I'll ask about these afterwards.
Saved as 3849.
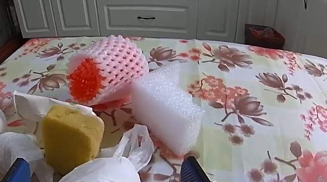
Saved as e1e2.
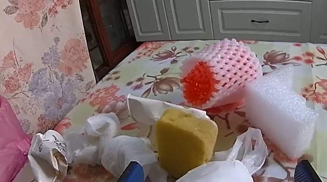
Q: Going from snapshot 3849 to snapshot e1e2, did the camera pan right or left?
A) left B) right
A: A) left
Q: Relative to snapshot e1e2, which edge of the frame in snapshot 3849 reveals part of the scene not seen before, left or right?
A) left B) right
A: B) right
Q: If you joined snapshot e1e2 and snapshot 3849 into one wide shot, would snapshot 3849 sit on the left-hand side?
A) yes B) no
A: B) no
